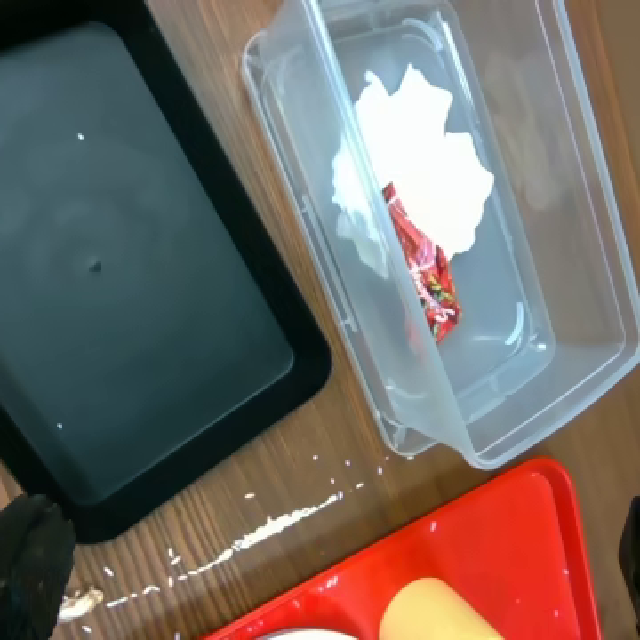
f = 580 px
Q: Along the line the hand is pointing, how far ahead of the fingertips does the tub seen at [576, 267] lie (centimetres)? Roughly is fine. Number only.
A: 35
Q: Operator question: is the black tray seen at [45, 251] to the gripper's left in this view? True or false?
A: true
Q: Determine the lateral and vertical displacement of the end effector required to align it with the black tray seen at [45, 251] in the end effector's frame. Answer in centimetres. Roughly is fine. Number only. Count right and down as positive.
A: [-17, 4]
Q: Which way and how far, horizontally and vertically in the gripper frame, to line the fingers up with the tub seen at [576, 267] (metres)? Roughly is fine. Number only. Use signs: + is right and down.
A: [0.18, 0.09]
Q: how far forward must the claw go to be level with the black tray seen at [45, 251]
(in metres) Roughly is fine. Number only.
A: 0.24
